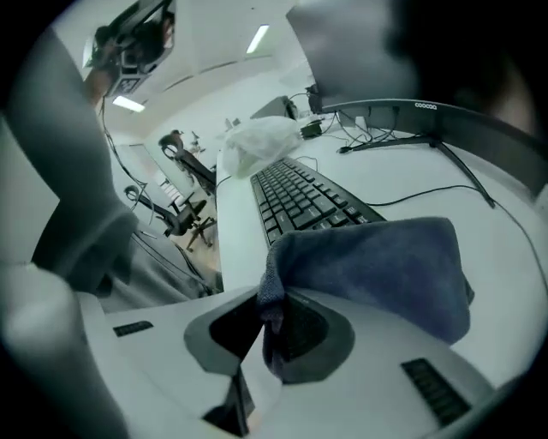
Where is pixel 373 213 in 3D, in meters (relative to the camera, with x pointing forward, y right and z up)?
(0.127, 0.115, 0.009)

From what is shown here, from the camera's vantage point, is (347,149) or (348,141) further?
(348,141)

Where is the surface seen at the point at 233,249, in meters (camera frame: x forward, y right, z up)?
(0.214, -0.070, -0.048)

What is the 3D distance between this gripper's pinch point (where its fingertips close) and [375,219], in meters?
0.132

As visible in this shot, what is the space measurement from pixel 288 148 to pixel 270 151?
0.248 feet

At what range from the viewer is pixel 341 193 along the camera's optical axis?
0.171 m

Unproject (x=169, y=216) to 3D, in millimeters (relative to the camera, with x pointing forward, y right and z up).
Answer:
(1219, -1163, 53)

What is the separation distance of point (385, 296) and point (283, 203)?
0.603ft

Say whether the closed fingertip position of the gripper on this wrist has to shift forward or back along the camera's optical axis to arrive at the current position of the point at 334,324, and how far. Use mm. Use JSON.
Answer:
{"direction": "back", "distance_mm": 56}

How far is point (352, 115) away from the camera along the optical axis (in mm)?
351

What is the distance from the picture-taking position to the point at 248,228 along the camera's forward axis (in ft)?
0.768

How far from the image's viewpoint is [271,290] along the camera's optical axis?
0.088 meters

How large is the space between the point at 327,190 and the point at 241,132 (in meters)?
0.400

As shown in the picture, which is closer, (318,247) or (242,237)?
(318,247)

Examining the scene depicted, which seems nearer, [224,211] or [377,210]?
[377,210]

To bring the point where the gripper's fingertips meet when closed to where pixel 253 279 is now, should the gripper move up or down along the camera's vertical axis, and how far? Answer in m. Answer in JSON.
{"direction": "down", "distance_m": 0.023}

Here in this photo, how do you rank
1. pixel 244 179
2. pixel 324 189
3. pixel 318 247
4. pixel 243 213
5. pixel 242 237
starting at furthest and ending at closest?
pixel 244 179 → pixel 243 213 → pixel 242 237 → pixel 324 189 → pixel 318 247

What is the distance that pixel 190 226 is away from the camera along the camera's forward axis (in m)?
1.431

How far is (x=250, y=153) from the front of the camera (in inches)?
16.74

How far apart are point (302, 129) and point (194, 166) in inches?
25.93

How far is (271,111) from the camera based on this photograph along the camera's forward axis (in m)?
0.769

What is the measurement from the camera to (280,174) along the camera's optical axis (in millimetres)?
299

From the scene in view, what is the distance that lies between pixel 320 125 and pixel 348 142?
259mm

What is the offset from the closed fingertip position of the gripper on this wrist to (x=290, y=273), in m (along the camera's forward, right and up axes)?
(0.003, 0.022, 0.007)

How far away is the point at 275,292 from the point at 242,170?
450mm

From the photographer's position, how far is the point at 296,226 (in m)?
0.167

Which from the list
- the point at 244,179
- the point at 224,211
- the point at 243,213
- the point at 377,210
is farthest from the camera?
the point at 244,179
